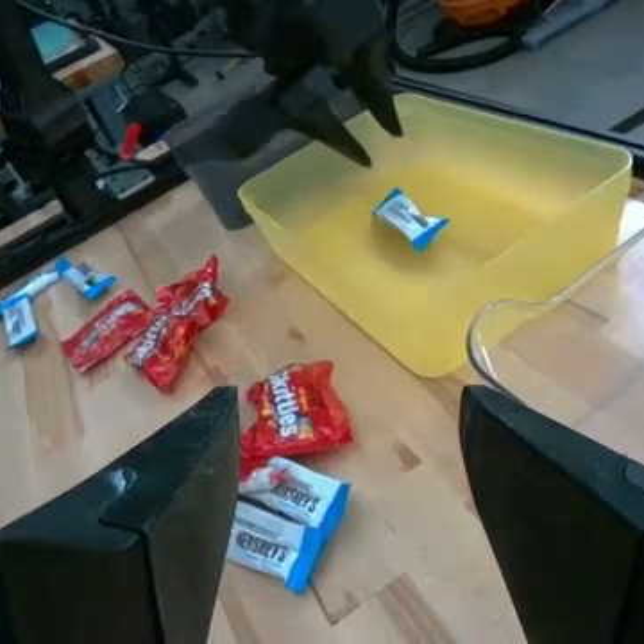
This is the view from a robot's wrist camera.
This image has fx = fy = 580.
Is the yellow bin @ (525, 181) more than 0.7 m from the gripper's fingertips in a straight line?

No

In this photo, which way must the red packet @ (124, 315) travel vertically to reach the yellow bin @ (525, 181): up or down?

Up

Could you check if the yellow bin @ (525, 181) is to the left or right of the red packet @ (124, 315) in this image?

Right

